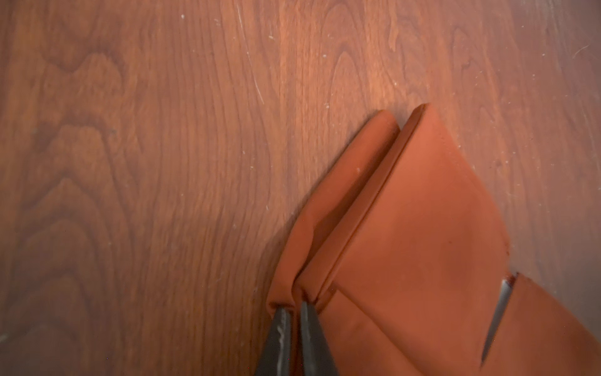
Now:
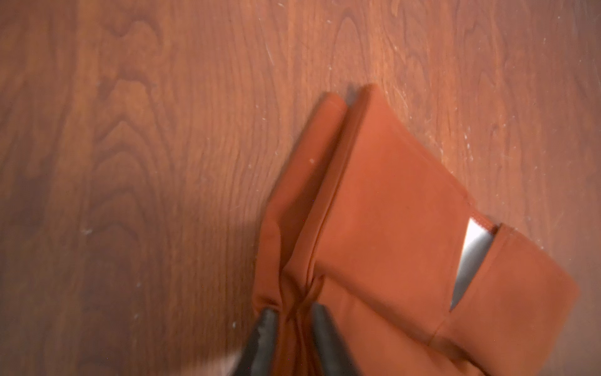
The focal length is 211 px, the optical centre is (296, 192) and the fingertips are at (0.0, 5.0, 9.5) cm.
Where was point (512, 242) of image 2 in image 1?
[531, 294]
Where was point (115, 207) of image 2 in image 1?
[47, 297]
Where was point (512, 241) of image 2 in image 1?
[530, 293]
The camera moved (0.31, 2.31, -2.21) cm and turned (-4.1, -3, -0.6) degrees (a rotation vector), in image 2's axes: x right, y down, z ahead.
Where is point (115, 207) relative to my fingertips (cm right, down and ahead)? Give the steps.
In image 1: (47, 297)
Lens distortion: small
Corrected for the turn = (47, 297) rotated by (4.1, 3, 0.6) degrees = (78, 271)
Disparity in y = 271 - 207 = 64 px
Pixels from centre = 271 - 192 = 79 px
Depth = (focal length * move down - pixels from centre * move ahead) / disparity = (211 * 2.31 - 79 * (-2.21)) / 64 = (487.41 - (-174.59)) / 64 = 662 / 64 = 10.3 cm
Right of the camera = (x - centre x) * depth / focal length = (115 - 296) * 10.3 / 211 = -8.8 cm
Down from the camera = (y - centre y) * depth / focal length = (207 - 192) * 10.3 / 211 = 0.7 cm
From the fingertips = (right, down, depth) - fingertips = (-8.8, 0.7, 10.3) - (0.0, 5.0, 9.5) = (-8.8, -4.3, 0.8) cm
Between the fingers? no
